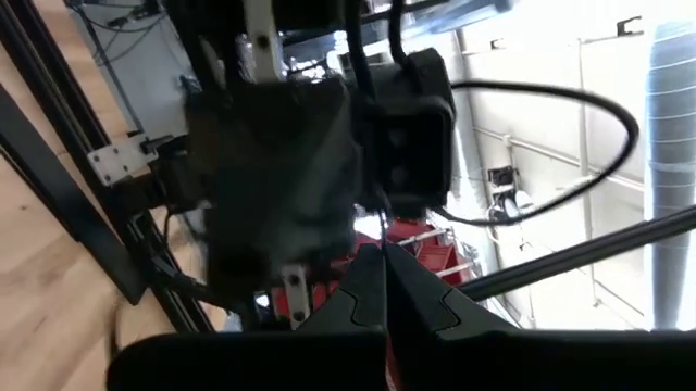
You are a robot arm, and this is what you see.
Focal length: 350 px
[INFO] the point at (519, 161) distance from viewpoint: 356 cm
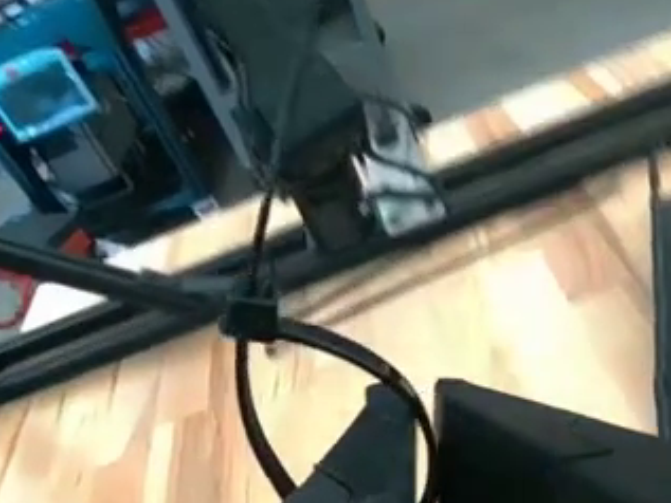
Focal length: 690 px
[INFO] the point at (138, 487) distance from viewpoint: 46 cm
